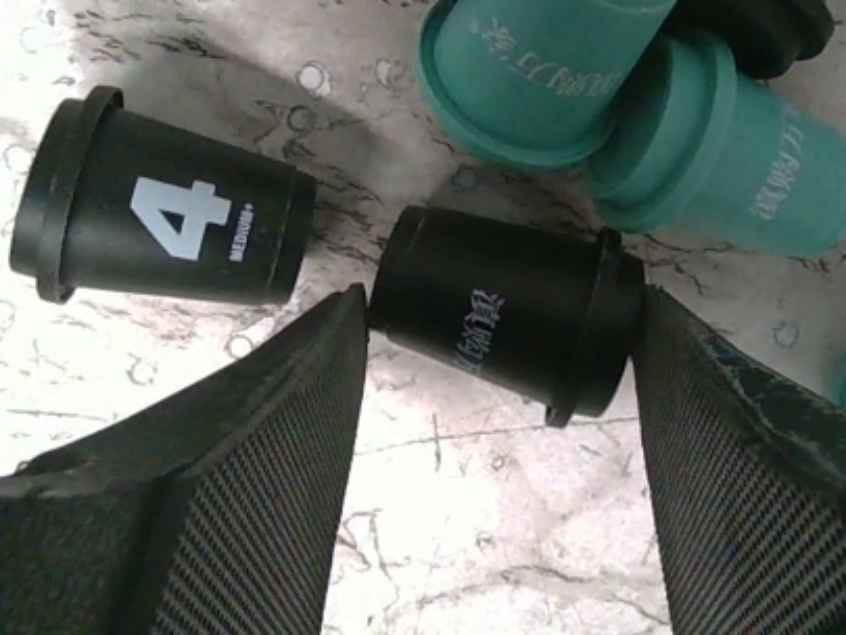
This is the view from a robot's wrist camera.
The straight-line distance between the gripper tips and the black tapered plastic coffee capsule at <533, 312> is 0.017 metres.
